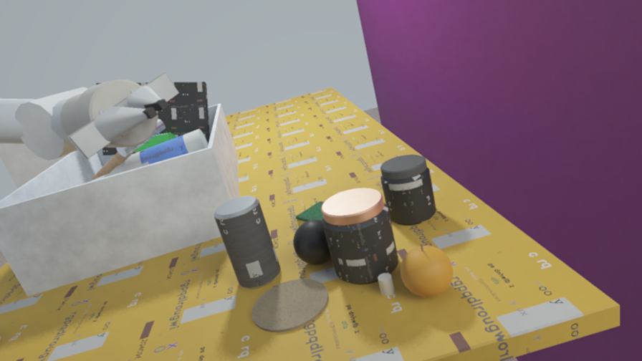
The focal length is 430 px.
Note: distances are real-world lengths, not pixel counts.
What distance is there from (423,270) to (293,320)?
170mm

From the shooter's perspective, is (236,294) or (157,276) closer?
(236,294)

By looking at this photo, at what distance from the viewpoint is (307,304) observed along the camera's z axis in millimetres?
547

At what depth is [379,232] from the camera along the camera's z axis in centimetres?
53.8

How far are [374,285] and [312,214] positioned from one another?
20.7cm

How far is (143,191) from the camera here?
30.07 inches

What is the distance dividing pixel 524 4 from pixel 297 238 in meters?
0.62

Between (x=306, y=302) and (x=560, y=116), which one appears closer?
(x=306, y=302)

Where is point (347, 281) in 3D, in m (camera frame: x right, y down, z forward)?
(0.035, 0.133, 0.565)

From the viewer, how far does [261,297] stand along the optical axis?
586 millimetres

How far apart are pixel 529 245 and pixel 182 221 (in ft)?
1.90

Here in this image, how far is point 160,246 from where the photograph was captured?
31.50 inches

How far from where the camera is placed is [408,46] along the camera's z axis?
1534mm

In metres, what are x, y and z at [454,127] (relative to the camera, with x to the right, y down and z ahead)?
(0.410, -0.162, 1.314)

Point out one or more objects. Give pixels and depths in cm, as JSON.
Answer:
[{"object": "can", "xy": [248, 241], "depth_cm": 58.8}, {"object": "coaster", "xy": [290, 305], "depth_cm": 55.3}, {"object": "ball", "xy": [312, 243], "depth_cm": 60.1}, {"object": "jar", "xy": [408, 190], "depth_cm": 64.9}]

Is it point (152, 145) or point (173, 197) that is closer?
point (173, 197)

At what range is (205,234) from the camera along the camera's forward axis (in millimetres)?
810

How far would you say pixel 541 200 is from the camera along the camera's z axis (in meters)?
0.94
